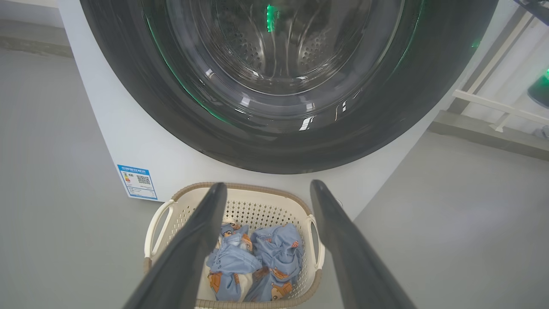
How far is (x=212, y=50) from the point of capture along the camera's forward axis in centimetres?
32.4

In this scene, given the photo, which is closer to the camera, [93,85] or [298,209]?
[93,85]

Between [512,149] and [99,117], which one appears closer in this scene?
[99,117]

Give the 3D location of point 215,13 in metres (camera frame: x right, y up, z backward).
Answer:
(-0.082, 0.191, -0.297)

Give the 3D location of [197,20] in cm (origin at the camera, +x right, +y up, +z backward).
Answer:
(-10.8, 18.0, -29.7)

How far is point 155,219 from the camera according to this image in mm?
362

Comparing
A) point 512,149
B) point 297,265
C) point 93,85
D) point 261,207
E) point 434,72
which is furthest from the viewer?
point 512,149

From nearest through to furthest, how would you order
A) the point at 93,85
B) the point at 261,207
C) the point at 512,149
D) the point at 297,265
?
the point at 93,85
the point at 297,265
the point at 261,207
the point at 512,149

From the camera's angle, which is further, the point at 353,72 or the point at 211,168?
the point at 211,168

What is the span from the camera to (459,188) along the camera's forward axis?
83.1 cm

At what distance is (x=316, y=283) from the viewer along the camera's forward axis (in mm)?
339

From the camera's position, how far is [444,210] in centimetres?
71.6

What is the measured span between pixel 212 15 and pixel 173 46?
7.1cm

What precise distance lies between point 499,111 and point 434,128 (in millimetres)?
421

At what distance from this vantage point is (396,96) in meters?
0.301

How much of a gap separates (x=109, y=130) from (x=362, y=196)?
21.38 inches

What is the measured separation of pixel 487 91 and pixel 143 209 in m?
1.740

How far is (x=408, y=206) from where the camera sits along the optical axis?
702 mm

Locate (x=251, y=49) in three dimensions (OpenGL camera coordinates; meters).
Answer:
(-0.035, 0.155, -0.334)

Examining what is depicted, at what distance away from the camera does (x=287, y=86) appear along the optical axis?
1.207 feet

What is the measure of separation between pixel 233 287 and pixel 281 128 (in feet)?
0.926

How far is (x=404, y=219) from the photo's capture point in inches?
25.86

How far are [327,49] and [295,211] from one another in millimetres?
329
